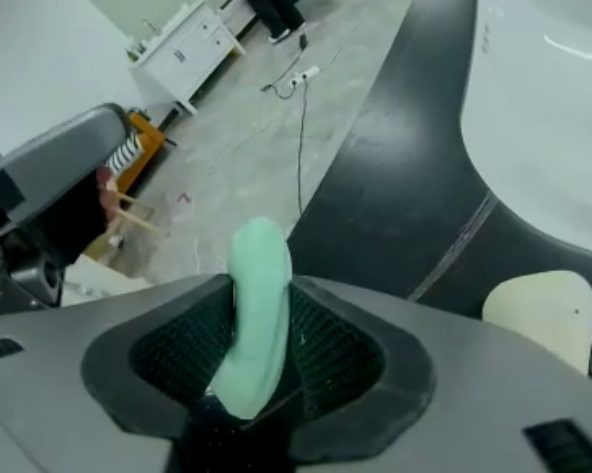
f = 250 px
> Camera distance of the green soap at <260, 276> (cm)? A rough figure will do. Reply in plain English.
The range from the camera to the green soap at <260, 276> is 11 cm.
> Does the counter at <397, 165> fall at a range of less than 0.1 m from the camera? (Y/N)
N.
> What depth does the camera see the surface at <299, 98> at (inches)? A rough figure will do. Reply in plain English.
The z-distance from the camera to the surface at <299, 98> is 57 in.
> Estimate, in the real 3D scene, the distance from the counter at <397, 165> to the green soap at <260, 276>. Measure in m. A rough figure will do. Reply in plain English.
Taking depth into account, the counter at <397, 165> and the green soap at <260, 276> are 0.12 m apart.
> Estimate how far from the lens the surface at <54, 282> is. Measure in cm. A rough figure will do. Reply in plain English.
The range from the camera to the surface at <54, 282> is 12 cm.
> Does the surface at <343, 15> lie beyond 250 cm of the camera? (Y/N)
N.
